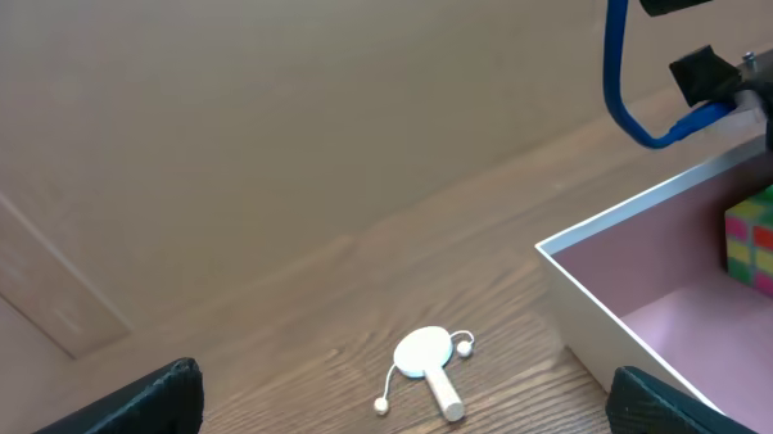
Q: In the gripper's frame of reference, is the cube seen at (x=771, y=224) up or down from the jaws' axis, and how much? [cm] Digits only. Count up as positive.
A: -3.1
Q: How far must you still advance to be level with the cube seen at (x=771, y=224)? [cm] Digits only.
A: 15.2
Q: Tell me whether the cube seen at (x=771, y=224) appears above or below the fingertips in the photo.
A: above
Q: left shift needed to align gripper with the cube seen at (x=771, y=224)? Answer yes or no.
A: no
